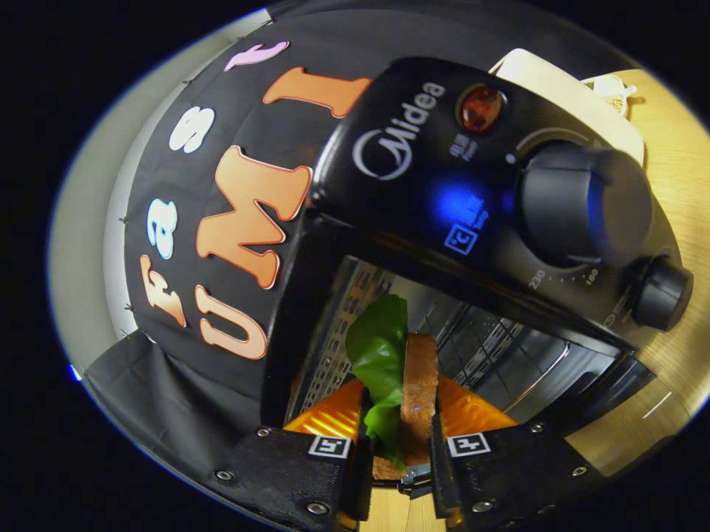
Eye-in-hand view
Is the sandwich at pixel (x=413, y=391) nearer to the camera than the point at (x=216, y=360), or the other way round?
The sandwich at pixel (x=413, y=391).

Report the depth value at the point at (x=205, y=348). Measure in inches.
31 inches.

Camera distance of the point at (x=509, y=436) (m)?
0.05 meters.

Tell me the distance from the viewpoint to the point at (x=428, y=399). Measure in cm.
9 centimeters.

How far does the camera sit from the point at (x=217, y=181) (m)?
0.55 meters.

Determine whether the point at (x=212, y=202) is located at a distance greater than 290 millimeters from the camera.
Yes.

